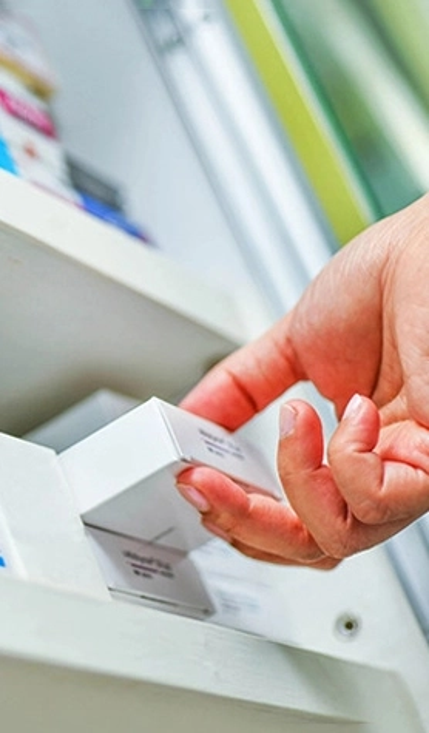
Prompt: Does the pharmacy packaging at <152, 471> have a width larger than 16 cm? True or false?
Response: False.

